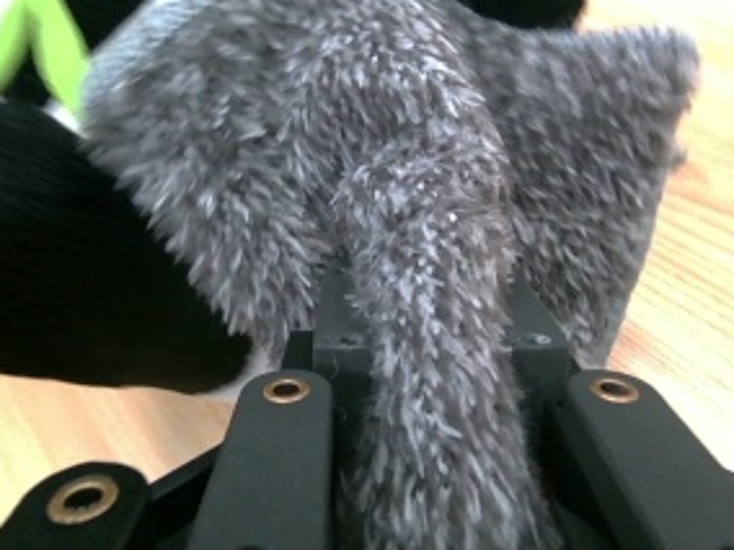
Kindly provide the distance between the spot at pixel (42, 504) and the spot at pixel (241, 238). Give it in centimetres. ~5.5 cm
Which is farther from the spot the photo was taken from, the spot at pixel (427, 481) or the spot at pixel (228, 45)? the spot at pixel (228, 45)
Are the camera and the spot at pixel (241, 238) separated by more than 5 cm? yes
